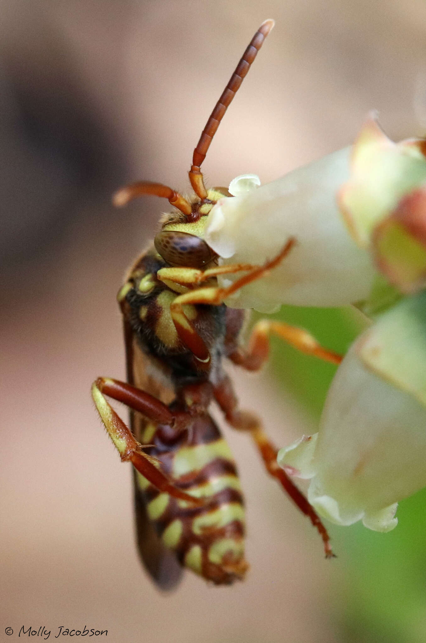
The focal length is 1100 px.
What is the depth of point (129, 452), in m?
0.026
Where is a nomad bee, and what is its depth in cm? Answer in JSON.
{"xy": [192, 382], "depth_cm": 2.9}
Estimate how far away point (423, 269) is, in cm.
1.9
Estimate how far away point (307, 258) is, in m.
0.021
